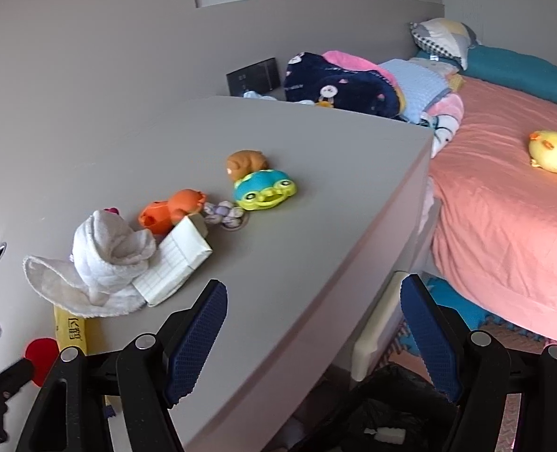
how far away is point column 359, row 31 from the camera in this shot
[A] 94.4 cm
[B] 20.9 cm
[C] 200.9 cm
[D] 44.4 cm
[A] 94.4 cm
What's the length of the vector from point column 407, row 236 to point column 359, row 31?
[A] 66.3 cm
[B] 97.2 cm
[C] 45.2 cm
[B] 97.2 cm
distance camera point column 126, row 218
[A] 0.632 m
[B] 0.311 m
[B] 0.311 m
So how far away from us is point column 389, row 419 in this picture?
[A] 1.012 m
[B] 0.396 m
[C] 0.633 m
[C] 0.633 m
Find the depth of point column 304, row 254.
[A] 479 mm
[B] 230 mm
[B] 230 mm
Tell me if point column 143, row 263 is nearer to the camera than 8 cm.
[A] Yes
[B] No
[B] No
